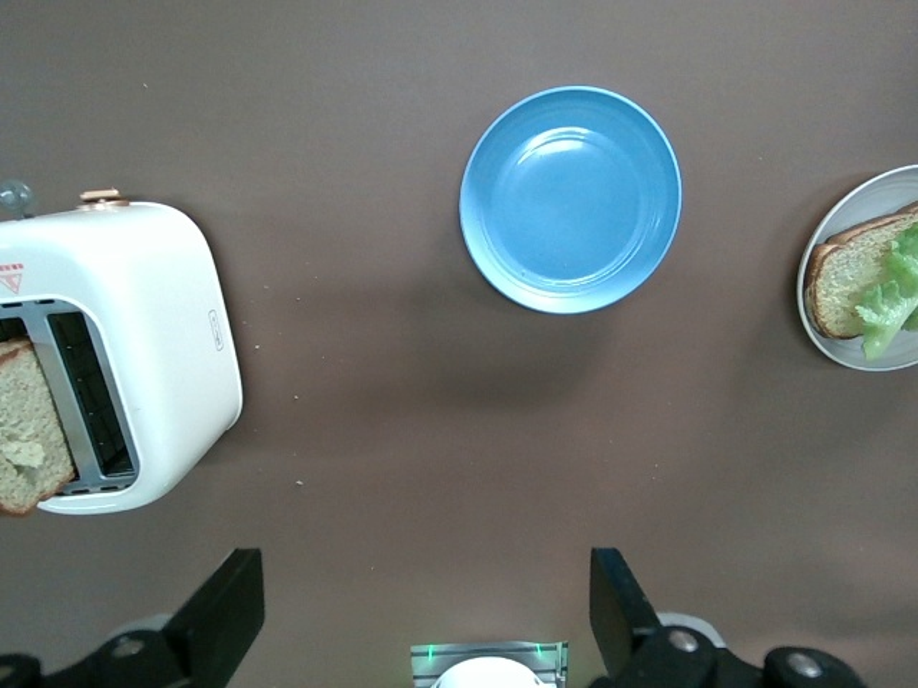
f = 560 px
### Tell me how wide the blue plate is.
(a) 7.7 inches (b) 15.1 inches (c) 29.6 inches
(a)

### Camera distance of the white toaster?
(a) 14.7 inches (b) 7.2 inches (c) 3.5 inches
(a)

### Find the distance between the green lettuce leaf @ (x=887, y=307) and the camera.
(a) 20.0 inches (b) 210.9 inches (c) 43.9 inches (d) 96.2 inches
(a)

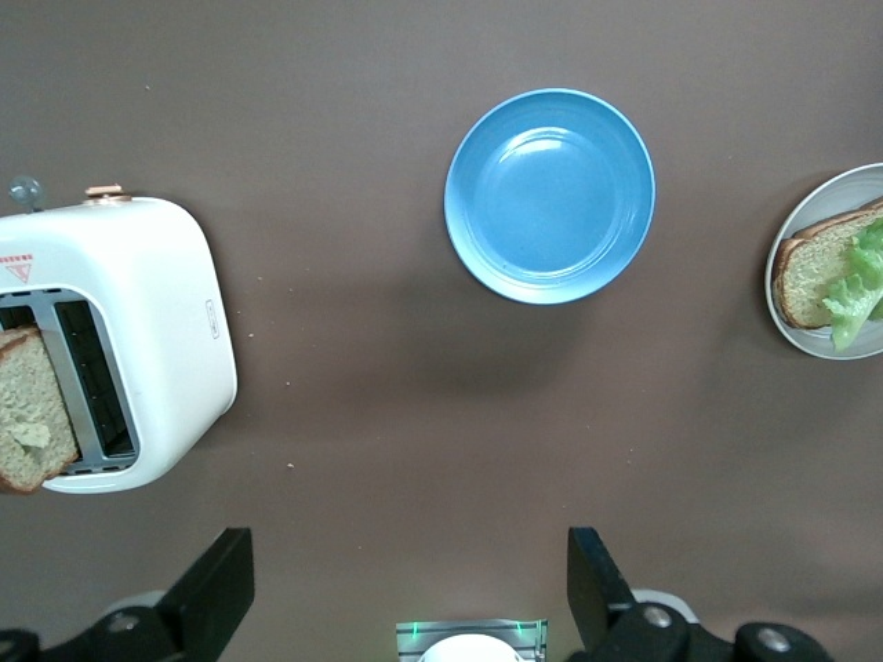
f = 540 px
### Camera distance of the white toaster?
(a) 15.0 inches (b) 7.7 inches (c) 29.0 inches (d) 4.0 inches
(a)

### Find the distance between the blue plate and the camera.
(a) 20.4 inches (b) 32.8 inches
(a)

